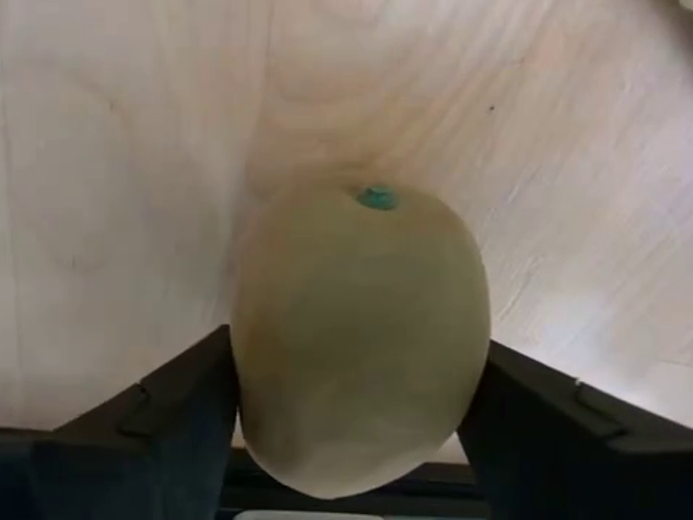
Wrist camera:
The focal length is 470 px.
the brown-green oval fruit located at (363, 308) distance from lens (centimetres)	7.6
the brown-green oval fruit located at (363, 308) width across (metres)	0.046
